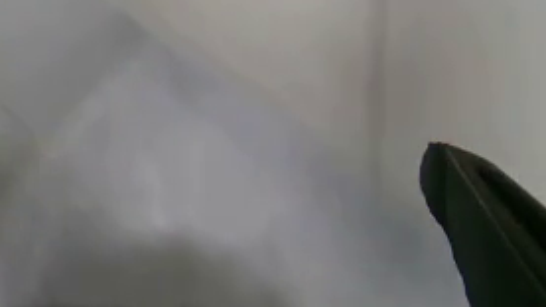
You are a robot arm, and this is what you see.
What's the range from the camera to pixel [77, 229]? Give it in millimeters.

939 millimeters

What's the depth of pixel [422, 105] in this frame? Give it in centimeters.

43.6 centimeters

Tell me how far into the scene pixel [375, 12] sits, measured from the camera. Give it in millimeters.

388 millimeters

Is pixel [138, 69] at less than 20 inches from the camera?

no

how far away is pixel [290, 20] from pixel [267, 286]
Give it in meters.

0.450 meters

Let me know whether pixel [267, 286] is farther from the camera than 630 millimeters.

yes

